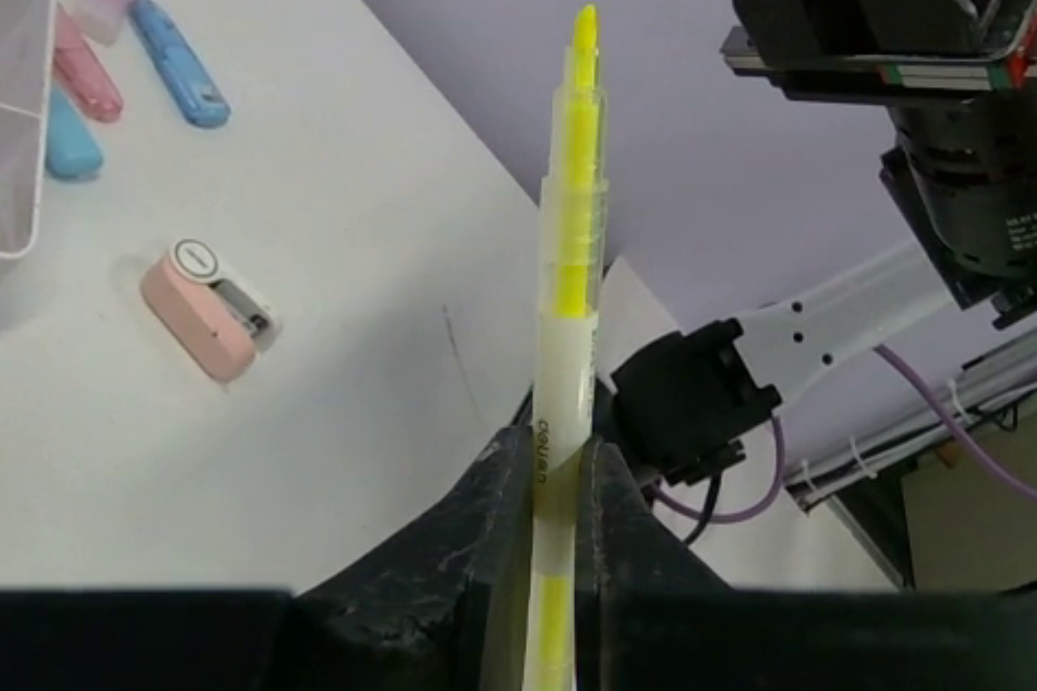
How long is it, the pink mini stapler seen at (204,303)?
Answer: about 6.0 centimetres
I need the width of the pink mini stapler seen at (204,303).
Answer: about 4.0 centimetres
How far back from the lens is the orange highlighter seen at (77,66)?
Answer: about 43.2 centimetres
